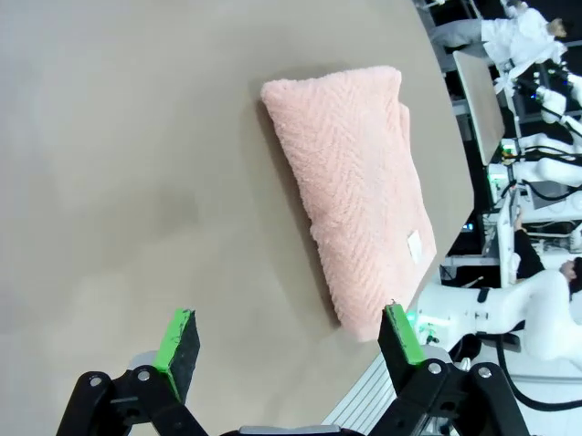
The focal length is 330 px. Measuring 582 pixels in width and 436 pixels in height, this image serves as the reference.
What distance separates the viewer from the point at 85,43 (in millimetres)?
185

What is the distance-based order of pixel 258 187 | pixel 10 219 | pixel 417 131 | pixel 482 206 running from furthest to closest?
pixel 482 206 > pixel 417 131 > pixel 258 187 > pixel 10 219

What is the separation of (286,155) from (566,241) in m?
4.570

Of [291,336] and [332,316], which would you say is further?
[332,316]

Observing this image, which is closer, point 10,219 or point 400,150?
point 10,219

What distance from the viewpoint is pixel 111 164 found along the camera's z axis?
0.201 m

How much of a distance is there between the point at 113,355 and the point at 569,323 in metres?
0.832

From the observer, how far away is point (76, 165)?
0.601ft

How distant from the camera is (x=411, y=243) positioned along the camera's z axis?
1.237ft

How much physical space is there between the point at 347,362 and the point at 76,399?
0.334 m

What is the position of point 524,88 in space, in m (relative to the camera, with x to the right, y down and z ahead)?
(1.246, -0.695, 1.363)

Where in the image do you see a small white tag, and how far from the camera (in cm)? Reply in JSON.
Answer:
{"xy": [415, 246], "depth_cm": 38.4}

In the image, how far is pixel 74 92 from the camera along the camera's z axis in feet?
0.595

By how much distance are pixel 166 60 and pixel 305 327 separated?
0.275m

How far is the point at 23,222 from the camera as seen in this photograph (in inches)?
6.13

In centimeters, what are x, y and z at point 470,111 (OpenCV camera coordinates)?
(87.2, -51.9, 139.2)

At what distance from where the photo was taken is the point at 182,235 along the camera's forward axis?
0.236m

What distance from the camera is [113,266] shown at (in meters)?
0.197
